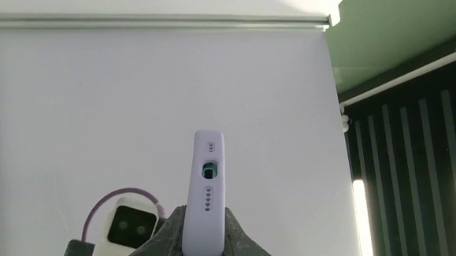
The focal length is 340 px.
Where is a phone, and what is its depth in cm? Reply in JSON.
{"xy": [204, 212], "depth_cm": 10.6}
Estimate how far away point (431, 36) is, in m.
1.691
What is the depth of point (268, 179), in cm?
94.0
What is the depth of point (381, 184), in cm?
245.9
